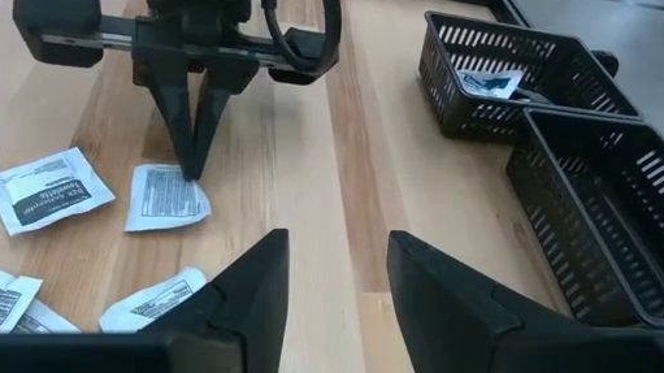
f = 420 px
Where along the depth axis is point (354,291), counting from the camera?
0.242 metres, roughly.
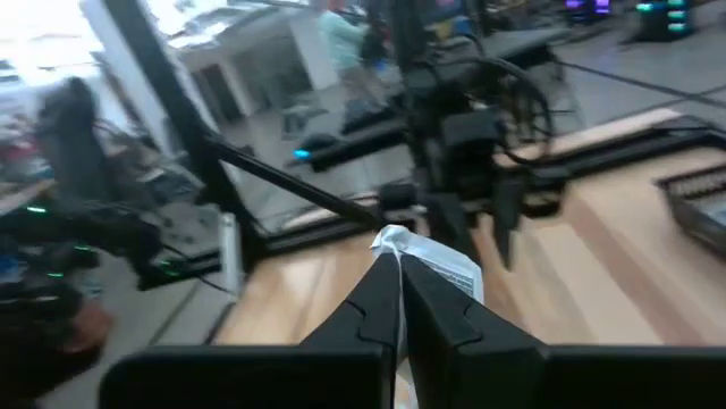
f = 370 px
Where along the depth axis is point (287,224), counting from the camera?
0.722 metres, roughly.
